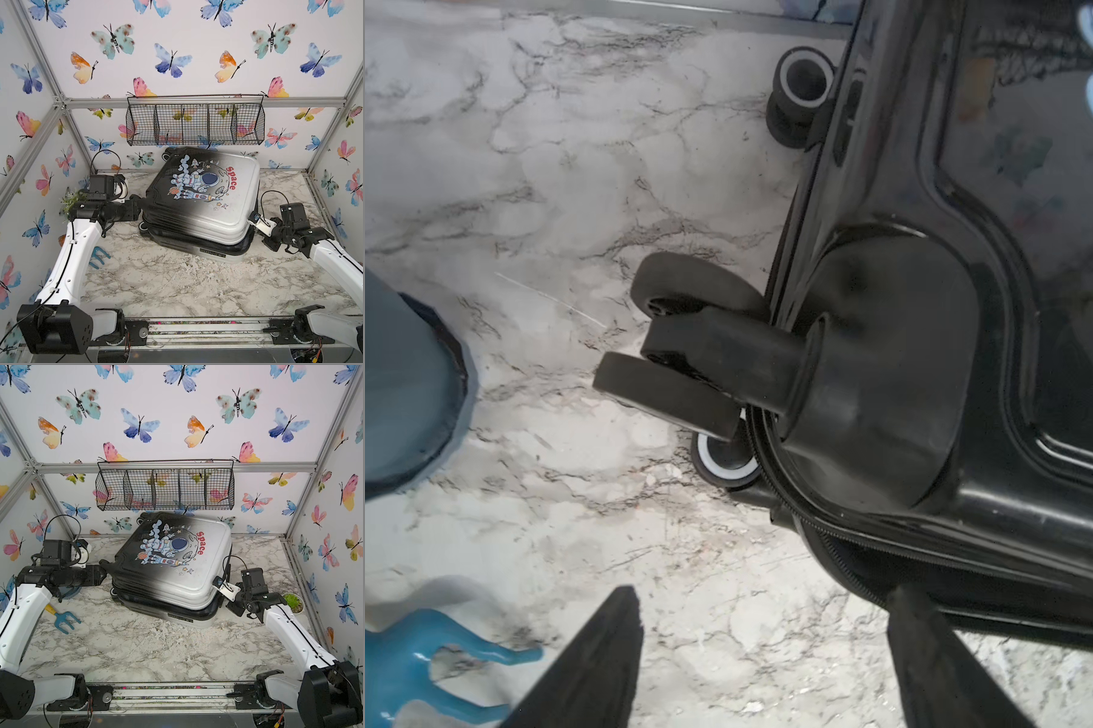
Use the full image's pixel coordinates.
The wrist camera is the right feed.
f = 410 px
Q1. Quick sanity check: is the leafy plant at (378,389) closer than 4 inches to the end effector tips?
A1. no

